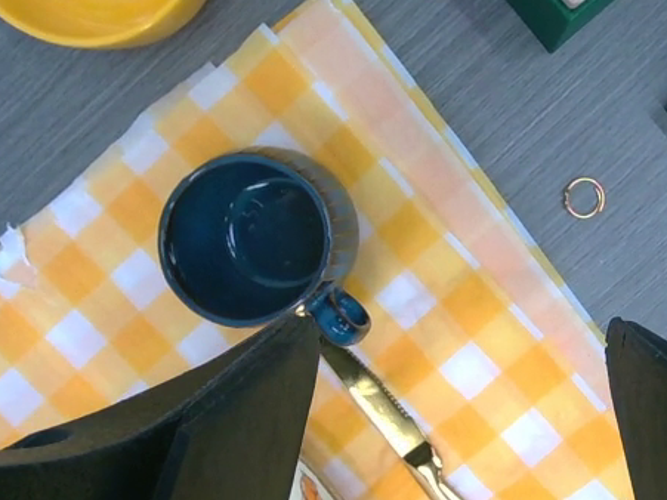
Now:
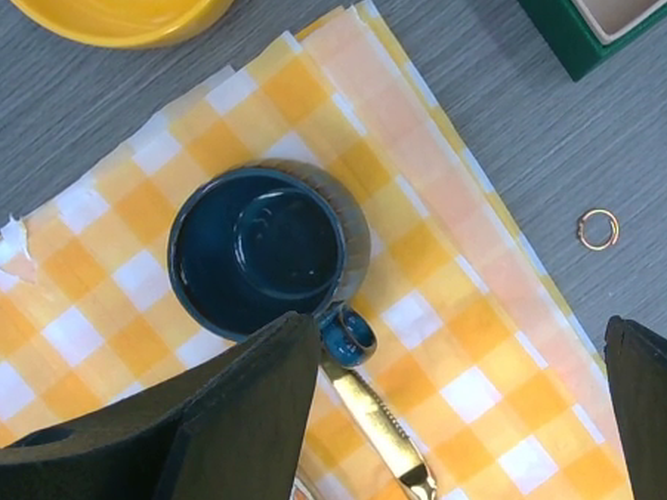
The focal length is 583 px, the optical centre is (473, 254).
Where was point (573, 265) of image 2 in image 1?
[562, 235]
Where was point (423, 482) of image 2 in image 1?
[429, 462]
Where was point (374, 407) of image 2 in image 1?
[375, 389]
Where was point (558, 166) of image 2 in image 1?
[539, 138]
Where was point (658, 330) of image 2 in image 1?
[652, 294]
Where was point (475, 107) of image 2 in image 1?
[453, 85]
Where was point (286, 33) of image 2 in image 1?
[262, 26]
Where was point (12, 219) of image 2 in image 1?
[10, 228]
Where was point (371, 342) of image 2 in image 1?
[365, 321]
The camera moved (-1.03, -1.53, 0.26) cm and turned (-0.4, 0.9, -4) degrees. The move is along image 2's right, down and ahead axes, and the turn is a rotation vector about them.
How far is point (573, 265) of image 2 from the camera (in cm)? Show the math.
In image 1: (562, 235)
Lens distortion: small
Corrected for the turn = (562, 235) rotated by (0.4, -0.9, 4) degrees = (554, 237)
Disparity in y = 237 − 265 = -28 px
Pixels from centre = 237 − 254 = -17 px
Depth = (focal length × move down − pixels from centre × move ahead) ÷ disparity = (583 × (-1.53) − (-17) × 0.26) ÷ (-28) = (-891.99 − (-4.42)) ÷ (-28) = -887.57 ÷ (-28) = 31.7 cm
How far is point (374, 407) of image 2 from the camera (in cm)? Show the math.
In image 1: (375, 389)
Lens distortion: small
Corrected for the turn = (375, 389) rotated by (0.4, -0.9, 4) degrees = (357, 378)
Disparity in y = 378 − 407 = -29 px
Pixels from centre = 378 − 254 = 124 px
Depth = (focal length × move down − pixels from centre × move ahead) ÷ disparity = (583 × (-1.53) − 124 × 0.26) ÷ (-29) = (-891.99 − 32.24) ÷ (-29) = -924.23 ÷ (-29) = 31.9 cm
